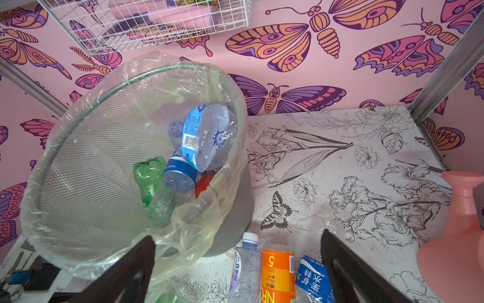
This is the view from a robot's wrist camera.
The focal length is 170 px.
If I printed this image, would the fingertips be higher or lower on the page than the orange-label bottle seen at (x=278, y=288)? higher
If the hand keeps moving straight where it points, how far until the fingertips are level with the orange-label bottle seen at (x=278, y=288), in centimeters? 9.1
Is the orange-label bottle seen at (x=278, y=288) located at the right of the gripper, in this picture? yep
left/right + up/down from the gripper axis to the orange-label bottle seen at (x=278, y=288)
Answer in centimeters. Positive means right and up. [6.5, -22.6]
